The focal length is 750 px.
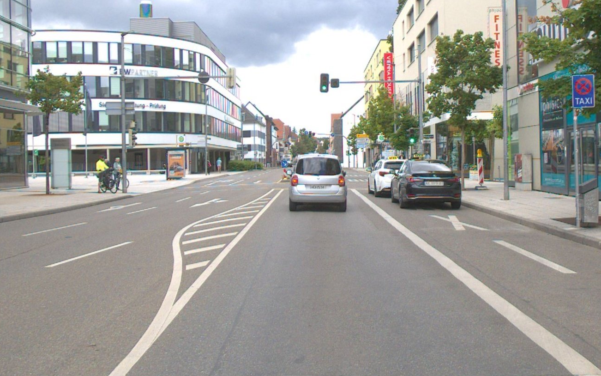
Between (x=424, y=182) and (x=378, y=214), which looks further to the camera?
(x=424, y=182)

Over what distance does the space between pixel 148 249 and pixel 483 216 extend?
10.1 meters

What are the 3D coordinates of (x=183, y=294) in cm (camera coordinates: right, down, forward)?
(-124, 109, 809)

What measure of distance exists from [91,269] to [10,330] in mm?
3708

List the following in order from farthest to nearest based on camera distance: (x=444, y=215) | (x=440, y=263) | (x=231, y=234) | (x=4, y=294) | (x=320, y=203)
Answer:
(x=320, y=203) > (x=444, y=215) > (x=231, y=234) > (x=440, y=263) > (x=4, y=294)

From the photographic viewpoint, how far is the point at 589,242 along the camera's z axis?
1306cm

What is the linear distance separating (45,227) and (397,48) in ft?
206

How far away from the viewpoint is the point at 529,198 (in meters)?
24.2

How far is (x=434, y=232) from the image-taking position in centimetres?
1513

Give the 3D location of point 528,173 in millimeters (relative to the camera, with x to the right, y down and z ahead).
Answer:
(8999, -534, 29007)

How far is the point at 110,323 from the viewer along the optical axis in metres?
6.81

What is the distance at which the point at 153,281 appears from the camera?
29.5 feet

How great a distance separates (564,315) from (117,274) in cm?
561

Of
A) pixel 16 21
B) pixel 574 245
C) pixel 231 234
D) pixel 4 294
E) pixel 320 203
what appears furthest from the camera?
pixel 16 21

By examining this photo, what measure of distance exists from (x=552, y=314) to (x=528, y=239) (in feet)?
23.1

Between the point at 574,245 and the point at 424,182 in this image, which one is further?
the point at 424,182

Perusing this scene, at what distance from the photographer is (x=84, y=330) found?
258 inches

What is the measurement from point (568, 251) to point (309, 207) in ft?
36.1

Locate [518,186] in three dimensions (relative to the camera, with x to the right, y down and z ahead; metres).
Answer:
(8.83, -0.05, 29.82)

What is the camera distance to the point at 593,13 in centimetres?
1490

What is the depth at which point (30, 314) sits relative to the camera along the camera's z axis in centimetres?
736

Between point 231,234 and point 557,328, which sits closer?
point 557,328

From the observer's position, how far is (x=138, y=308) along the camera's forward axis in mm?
7433
